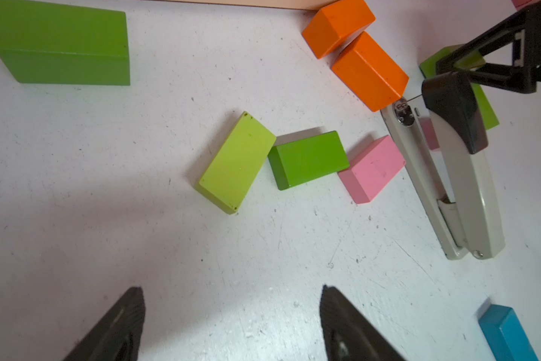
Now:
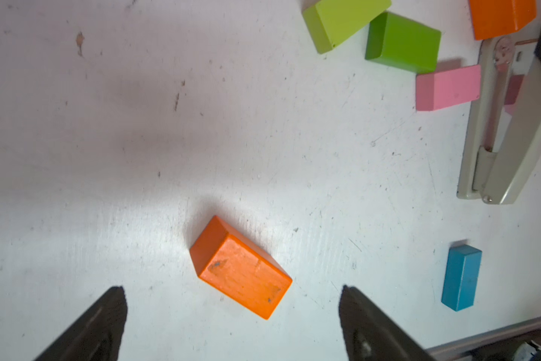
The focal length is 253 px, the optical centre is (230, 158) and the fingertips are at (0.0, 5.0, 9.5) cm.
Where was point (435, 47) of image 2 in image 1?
[338, 145]
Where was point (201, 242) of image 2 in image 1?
out of view
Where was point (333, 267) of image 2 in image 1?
out of view
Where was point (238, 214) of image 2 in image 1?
out of view
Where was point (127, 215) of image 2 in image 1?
out of view
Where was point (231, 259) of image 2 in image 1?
out of view
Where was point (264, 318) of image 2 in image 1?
out of view
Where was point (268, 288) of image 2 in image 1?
out of view
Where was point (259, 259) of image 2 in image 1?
out of view
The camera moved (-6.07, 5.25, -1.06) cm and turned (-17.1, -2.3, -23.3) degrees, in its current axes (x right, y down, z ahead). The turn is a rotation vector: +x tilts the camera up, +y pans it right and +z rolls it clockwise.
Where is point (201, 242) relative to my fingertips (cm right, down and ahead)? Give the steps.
Match in image 1: out of view, so can't triangulate
Estimated depth ≈ 16.2 cm
Right of the camera ≈ -1.8 cm
Down from the camera ≈ 5.0 cm
Offset = (right, down, depth) - fingertips = (-1.8, 5.0, 16.2) - (0.0, 5.0, 9.5) = (-1.8, 0.0, 6.7) cm
Between the fingers? no
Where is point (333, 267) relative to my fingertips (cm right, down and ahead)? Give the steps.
Match in image 1: out of view, so can't triangulate
Estimated depth ≈ 21.4 cm
Right of the camera ≈ 8.7 cm
Down from the camera ≈ 8.6 cm
Offset = (right, down, depth) - fingertips = (8.7, 8.6, 21.4) - (0.0, 5.0, 9.5) = (8.7, 3.6, 11.9) cm
Between the fingers? no
